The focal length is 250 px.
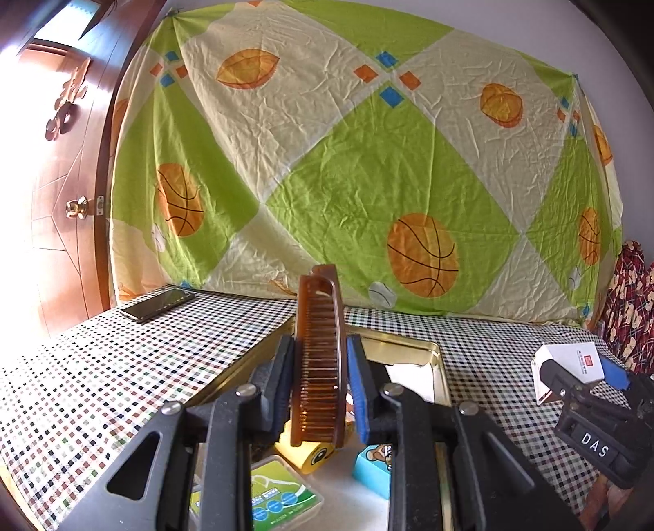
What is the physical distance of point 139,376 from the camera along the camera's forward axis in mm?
225

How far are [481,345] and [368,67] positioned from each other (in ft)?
1.878

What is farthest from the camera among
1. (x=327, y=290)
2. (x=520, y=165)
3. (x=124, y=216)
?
(x=124, y=216)

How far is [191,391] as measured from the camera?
0.743 ft

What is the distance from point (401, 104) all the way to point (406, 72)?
0.087m

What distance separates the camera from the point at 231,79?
375mm

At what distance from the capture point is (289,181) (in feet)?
1.417

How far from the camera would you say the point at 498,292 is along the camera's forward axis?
1.453 ft

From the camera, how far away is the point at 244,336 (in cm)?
36.3

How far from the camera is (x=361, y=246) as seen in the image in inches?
17.74

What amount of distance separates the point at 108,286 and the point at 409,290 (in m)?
0.773

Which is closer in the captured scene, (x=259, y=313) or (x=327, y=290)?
(x=327, y=290)

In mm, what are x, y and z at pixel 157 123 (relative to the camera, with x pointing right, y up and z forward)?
(-378, 362, 404)

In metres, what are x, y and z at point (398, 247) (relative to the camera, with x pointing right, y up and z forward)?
(0.145, 0.059, 0.442)

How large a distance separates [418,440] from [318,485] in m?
0.139

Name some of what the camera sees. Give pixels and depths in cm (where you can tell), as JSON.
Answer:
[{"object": "brown comb", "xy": [317, 311], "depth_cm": 12.9}, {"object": "dark phone", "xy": [157, 304], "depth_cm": 41.1}, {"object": "blue bear brick", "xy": [374, 463], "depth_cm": 13.2}, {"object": "green-labelled clear case", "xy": [278, 494]}, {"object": "open gold tin", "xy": [408, 346], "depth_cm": 28.6}]

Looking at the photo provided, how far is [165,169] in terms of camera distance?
1.416 feet

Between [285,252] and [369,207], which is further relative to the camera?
[285,252]
